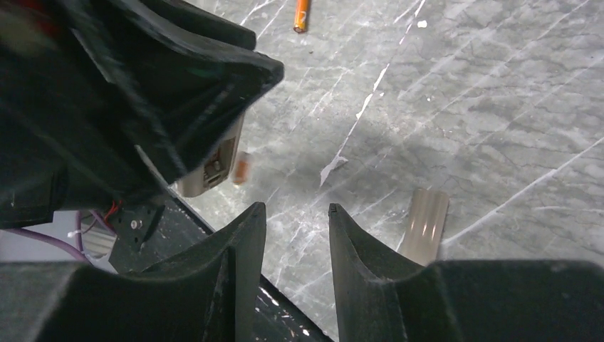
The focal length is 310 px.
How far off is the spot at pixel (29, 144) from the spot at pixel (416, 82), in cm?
23.0 cm

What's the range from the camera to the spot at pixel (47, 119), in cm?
7.9 cm

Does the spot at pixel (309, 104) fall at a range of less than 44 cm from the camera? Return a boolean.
true

